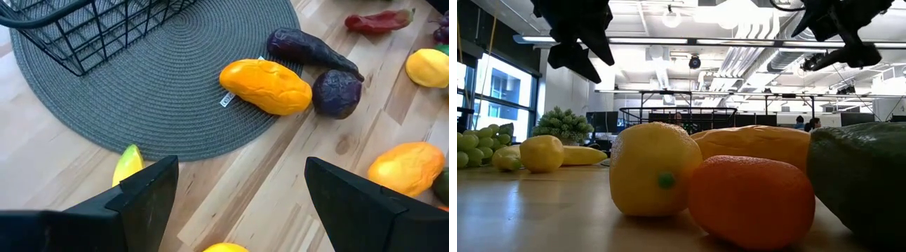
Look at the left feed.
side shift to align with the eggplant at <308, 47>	9.9 centimeters right
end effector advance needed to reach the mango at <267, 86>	15.9 centimeters
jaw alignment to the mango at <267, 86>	3.5 centimeters right, then 1.3 centimeters up
